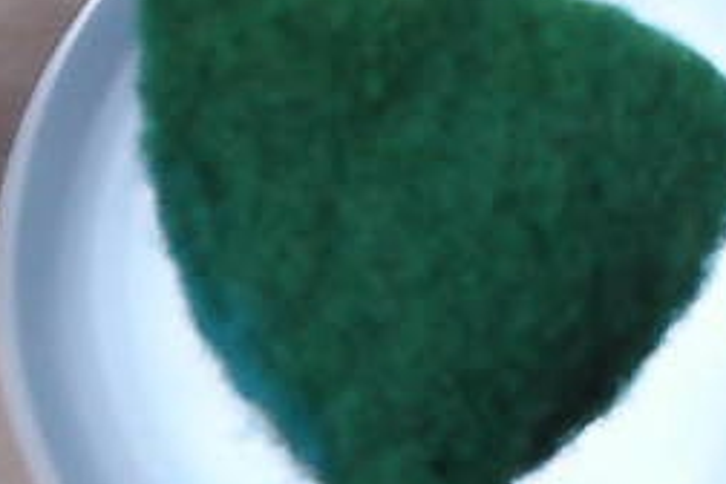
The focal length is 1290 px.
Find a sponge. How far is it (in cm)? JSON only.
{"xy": [447, 188], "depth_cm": 11.6}
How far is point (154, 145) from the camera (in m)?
0.117
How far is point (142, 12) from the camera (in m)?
0.118
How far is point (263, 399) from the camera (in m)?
0.115
